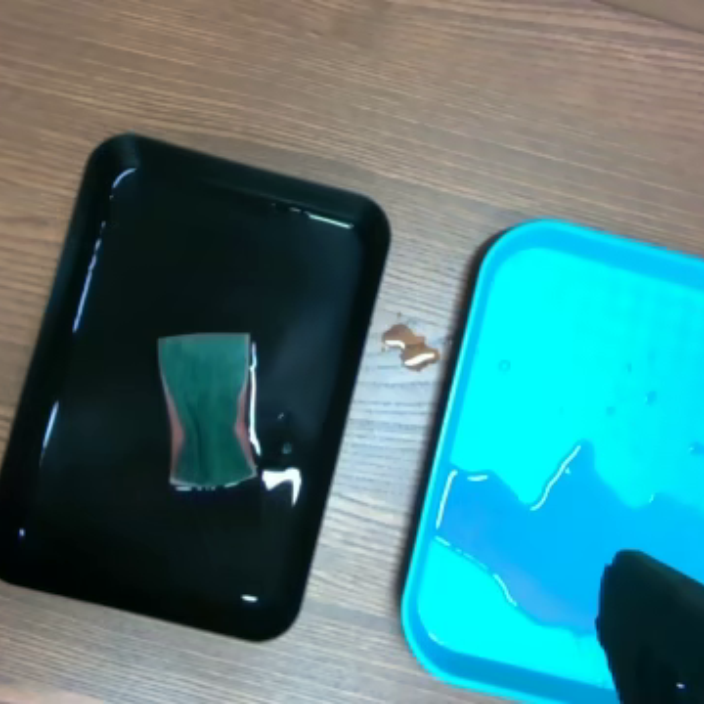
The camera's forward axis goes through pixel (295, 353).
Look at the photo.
Prompt: Along the camera axes (x right, y up, z backward), how far is the small brown scrap from the camera in each direction? Give signed values in mm.
Response: 76, 2, -423

Prompt: What is the position of the green sponge expressed in the camera frame? Axes: x right, y up, z backward. Answer in mm.
Response: -55, -33, -385

